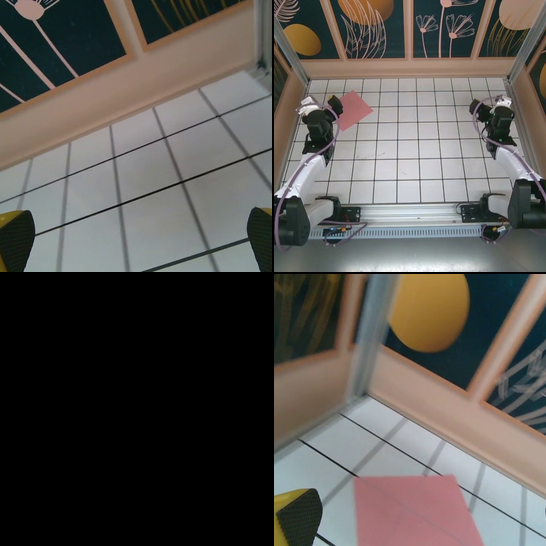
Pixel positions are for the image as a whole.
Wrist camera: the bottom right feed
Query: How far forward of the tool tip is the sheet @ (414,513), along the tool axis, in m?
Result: Estimated 0.188 meters.
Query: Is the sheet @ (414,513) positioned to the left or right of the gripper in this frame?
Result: Left for the sheet @ (414,513).
